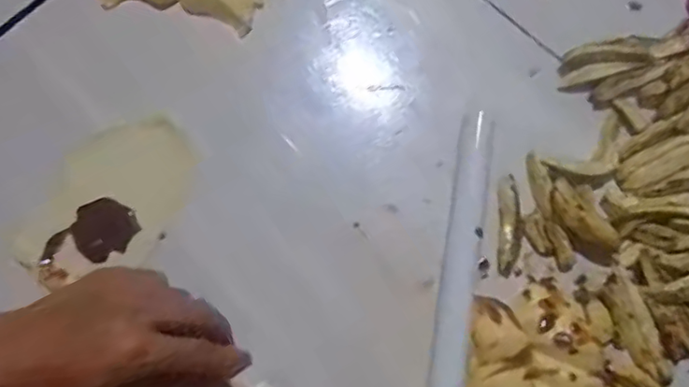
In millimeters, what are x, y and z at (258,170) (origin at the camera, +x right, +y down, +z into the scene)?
(-66, -19, 460)

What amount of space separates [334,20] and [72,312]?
28.6 centimetres

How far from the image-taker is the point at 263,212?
1.490ft

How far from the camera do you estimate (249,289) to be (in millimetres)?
455

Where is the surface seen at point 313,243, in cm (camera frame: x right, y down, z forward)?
(-2.3, 3.8, 45.5)

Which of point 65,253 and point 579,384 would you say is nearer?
point 579,384

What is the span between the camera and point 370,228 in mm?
452

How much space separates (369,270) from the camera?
1.502 feet

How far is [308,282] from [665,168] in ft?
0.960

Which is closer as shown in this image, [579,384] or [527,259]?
[579,384]

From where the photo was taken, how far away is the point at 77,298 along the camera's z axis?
1.205 ft

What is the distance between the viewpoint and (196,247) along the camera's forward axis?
1.463ft

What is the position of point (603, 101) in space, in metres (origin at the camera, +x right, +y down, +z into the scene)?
(0.214, -0.076, 0.452)

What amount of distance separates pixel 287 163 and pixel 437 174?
0.119 meters

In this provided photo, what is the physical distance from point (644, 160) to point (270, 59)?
12.32 inches

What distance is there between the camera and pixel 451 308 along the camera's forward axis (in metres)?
0.429

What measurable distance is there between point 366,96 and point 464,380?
0.746 feet

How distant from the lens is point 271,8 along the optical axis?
48.1 centimetres

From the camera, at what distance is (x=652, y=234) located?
0.420 metres

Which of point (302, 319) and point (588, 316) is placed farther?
point (302, 319)

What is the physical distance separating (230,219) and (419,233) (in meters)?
0.146
